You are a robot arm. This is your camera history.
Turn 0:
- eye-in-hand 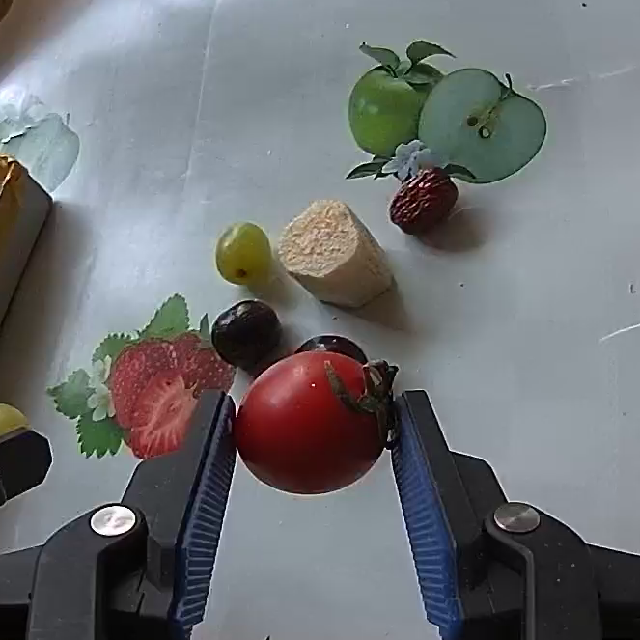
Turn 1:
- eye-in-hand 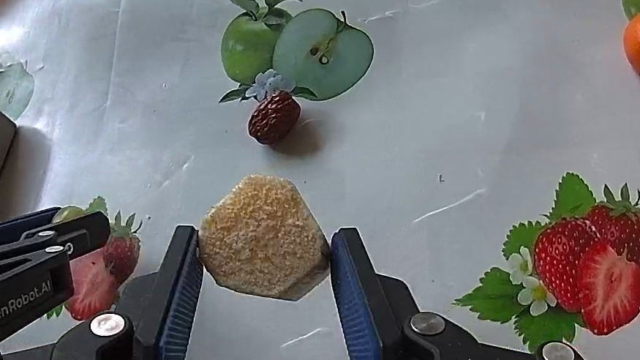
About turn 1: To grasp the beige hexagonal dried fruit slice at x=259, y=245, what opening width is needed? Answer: Around 33mm across.
